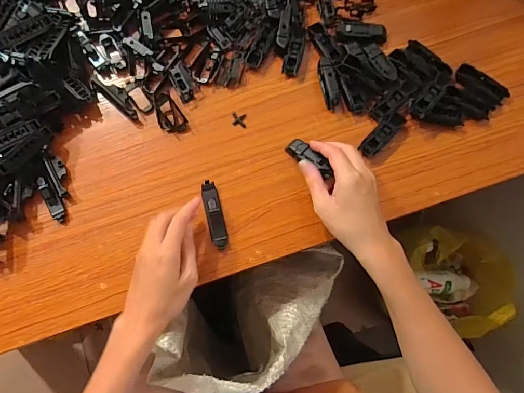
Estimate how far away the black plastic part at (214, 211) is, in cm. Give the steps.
Edge pixels: (206, 180), (222, 250)
Physical span ≈ 8.3 cm
Apparent span = √((222 - 206)² + (250 - 180)²) = 72 px
Focal length ≈ 370 px
Distance from the camera = focal length · physical span / apparent span = 370 · 8.3 / 72 = 42.7 cm
